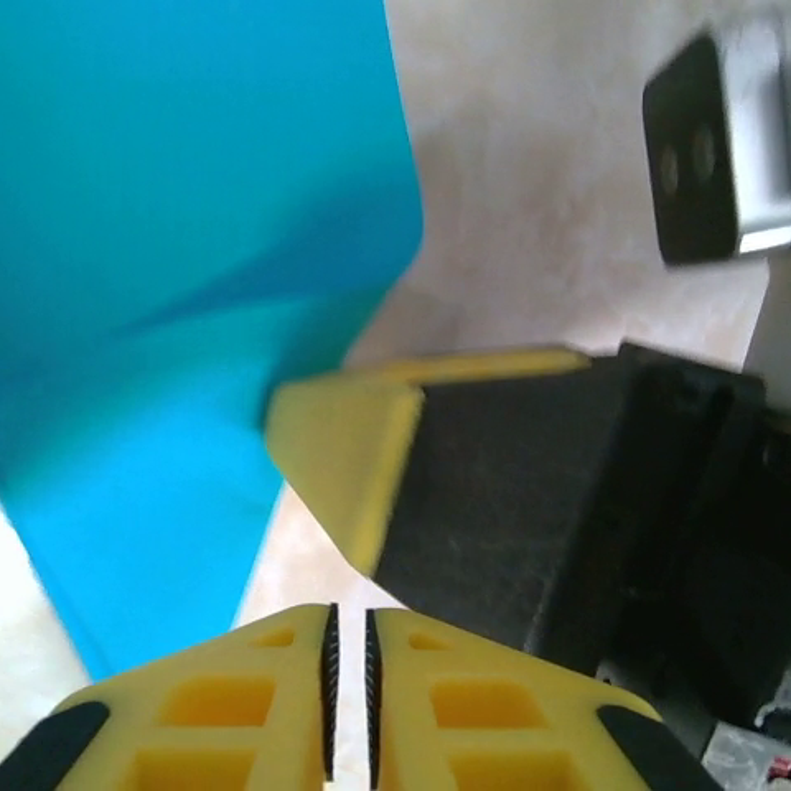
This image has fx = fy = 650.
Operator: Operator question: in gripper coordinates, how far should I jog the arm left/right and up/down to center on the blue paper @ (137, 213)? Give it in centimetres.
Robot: Left: 3.7 cm and up: 5.2 cm
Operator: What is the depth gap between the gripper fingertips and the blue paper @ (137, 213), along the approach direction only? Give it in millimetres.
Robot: 44 mm
